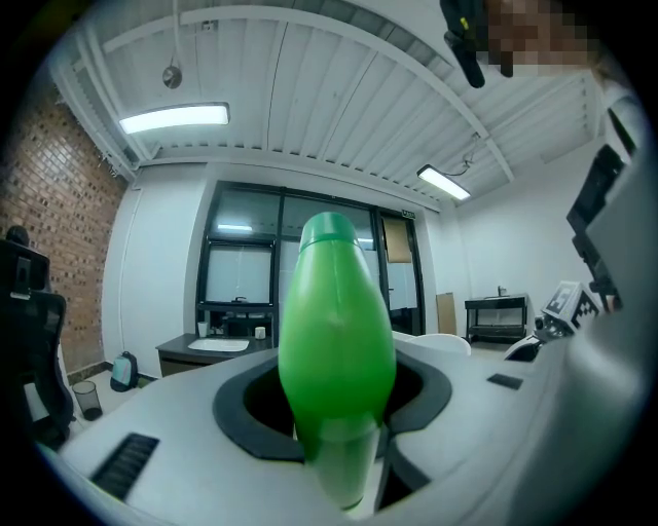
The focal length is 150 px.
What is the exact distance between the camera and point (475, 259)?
7.294 feet

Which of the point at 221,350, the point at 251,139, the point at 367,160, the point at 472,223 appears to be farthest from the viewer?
the point at 472,223

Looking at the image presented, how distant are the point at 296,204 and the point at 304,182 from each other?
0.344 metres

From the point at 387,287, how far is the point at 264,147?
2584 mm

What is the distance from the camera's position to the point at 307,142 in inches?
62.40

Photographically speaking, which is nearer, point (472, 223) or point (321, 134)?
point (321, 134)

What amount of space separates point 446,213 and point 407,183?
1.174 metres

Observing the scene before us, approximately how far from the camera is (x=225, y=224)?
1.743 meters

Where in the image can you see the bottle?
(336, 349)

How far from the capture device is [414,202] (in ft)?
8.028

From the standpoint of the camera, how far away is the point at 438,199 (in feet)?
8.805

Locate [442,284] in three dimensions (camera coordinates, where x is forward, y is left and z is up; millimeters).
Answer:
(2396, -1999, -405)

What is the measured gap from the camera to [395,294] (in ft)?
7.895

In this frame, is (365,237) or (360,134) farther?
(365,237)

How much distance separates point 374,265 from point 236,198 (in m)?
2.238

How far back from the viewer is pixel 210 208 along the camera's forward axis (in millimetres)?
1619

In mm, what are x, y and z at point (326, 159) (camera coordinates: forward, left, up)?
(1878, 45, 1371)

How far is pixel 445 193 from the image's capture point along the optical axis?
243.8 centimetres
